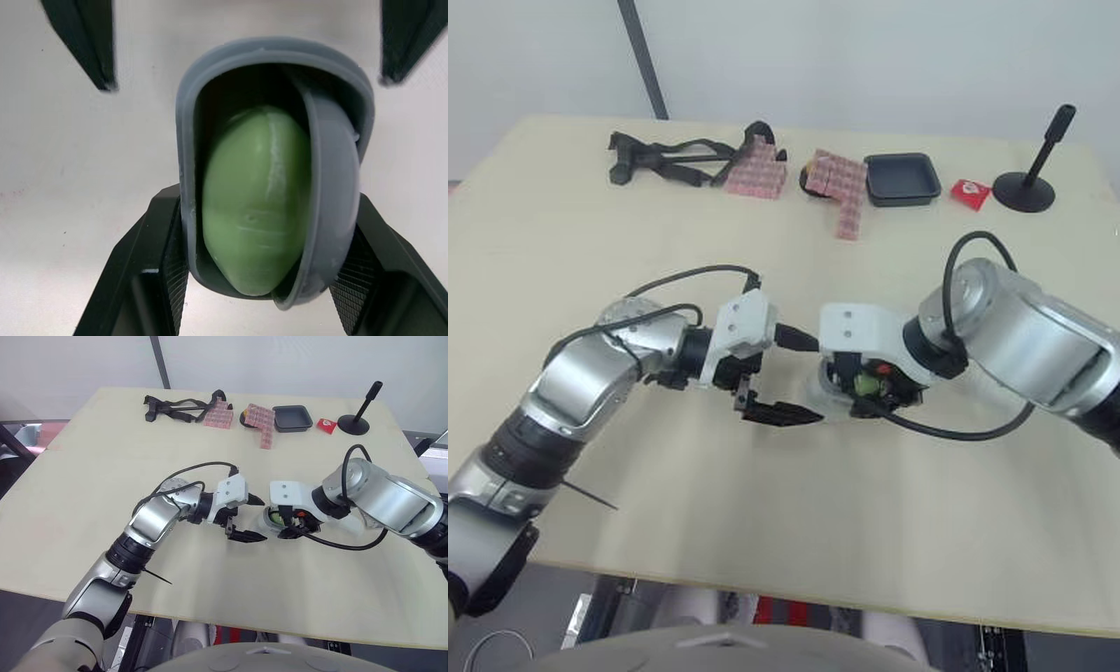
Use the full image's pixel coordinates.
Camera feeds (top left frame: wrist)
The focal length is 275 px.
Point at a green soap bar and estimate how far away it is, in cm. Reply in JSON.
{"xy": [256, 195], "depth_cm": 5.4}
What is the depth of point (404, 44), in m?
0.067
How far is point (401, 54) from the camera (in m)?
0.067
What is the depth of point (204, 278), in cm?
7.2
